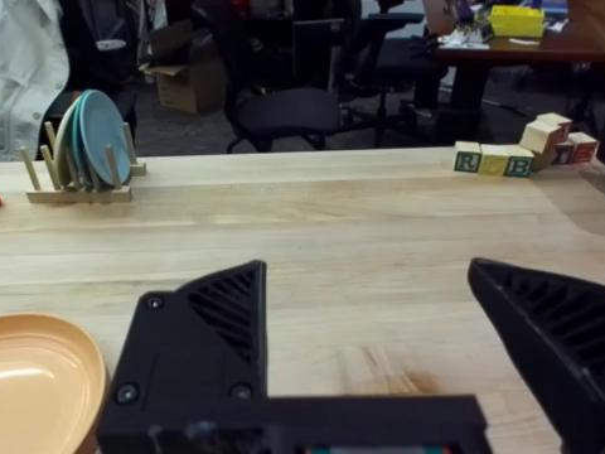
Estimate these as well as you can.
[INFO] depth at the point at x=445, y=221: 532 mm
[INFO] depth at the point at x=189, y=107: 3155 mm
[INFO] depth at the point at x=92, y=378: 338 mm
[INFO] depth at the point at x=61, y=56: 1234 mm
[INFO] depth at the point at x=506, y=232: 516 mm
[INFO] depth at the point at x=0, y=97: 1201 mm
